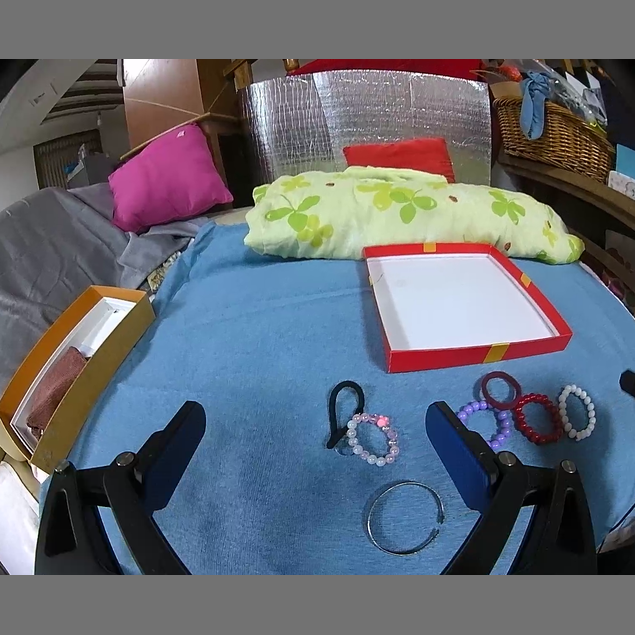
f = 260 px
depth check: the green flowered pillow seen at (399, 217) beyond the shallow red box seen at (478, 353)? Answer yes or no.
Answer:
yes
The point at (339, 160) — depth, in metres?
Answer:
0.917
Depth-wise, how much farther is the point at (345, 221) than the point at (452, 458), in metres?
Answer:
0.369
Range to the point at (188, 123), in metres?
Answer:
0.633
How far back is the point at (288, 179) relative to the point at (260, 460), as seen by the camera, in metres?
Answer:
0.359
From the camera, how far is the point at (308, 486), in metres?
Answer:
0.179
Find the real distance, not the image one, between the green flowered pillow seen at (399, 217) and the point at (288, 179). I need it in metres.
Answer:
0.291
